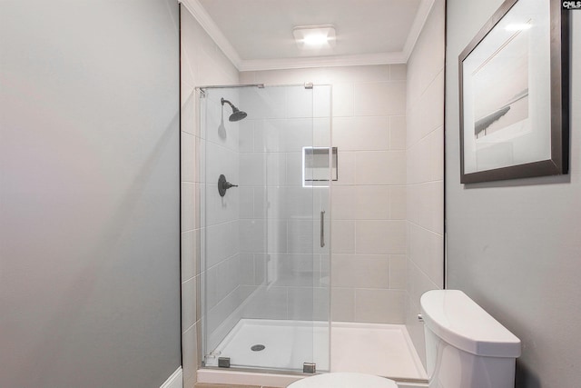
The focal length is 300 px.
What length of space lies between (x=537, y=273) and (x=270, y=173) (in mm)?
1520

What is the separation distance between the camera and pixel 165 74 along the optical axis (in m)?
1.66

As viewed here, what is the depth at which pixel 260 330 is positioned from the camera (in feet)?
6.85

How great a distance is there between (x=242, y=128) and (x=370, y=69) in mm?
1375

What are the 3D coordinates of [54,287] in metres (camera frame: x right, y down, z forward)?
(-0.77, 0.31, 0.98)

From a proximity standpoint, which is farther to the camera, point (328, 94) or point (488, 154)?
point (328, 94)

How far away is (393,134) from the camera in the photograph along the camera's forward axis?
105 inches

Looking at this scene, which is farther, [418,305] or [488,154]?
[418,305]

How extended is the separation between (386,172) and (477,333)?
6.15 ft

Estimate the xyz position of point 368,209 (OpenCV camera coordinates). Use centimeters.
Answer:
(69, 14, 268)

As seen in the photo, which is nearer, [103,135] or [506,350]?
[506,350]

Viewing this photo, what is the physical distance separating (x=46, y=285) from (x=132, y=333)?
547 millimetres

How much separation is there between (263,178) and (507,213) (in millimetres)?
1411

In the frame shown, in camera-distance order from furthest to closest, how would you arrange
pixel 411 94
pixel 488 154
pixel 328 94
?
pixel 411 94
pixel 328 94
pixel 488 154

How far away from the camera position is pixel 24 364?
2.93ft

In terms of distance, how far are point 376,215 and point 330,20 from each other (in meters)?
1.59

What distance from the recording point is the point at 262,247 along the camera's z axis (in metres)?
2.09

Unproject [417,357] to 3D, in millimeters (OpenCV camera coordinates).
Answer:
(889, 1147, 2105)

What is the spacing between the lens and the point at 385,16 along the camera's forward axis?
2.06 meters

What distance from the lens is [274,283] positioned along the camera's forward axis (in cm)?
209

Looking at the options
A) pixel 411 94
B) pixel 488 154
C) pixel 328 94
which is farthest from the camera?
pixel 411 94

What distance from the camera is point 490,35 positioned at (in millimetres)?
1112

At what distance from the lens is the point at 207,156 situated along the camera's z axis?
6.69ft
